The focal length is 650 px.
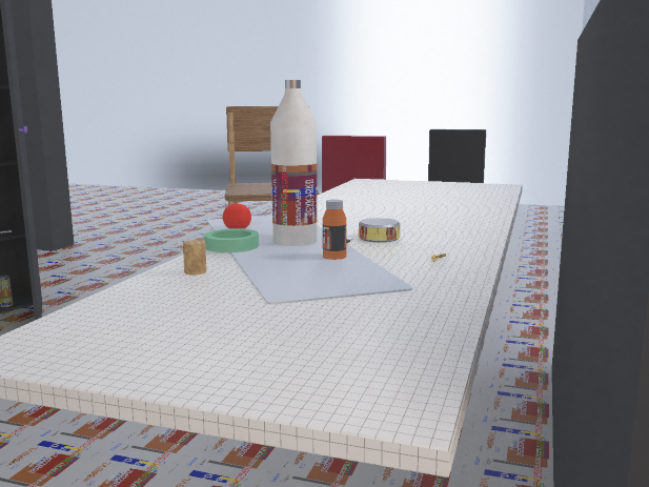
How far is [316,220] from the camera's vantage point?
1271 mm

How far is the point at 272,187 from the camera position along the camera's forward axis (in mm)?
1252

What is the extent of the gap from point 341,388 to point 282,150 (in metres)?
0.654

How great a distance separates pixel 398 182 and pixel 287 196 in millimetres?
997

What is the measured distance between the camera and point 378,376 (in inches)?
26.78

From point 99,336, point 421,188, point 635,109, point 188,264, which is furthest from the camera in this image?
point 421,188

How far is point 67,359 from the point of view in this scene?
72.7 centimetres

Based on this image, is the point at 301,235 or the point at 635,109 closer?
the point at 635,109

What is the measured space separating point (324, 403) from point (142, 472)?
115.6cm

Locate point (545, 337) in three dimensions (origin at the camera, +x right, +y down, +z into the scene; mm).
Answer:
(843, 357, 2487)

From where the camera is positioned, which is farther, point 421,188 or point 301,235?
point 421,188

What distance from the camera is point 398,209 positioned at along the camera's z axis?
165.7cm

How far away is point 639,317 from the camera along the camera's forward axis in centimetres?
48.8

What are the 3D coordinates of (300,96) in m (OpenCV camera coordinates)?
(-0.045, -0.276, 1.220)

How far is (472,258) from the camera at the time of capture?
1166 mm

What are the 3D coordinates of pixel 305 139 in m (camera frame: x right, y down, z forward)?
(-0.035, -0.194, 1.212)

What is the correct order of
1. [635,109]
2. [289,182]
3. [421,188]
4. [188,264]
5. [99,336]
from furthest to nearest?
[421,188]
[289,182]
[188,264]
[99,336]
[635,109]

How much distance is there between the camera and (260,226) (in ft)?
4.720

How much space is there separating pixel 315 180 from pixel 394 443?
0.758m

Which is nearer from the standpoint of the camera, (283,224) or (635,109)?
(635,109)

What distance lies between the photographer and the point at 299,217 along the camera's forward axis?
4.066 ft

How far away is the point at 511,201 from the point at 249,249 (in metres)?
0.868

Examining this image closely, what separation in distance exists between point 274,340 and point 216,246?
461 millimetres
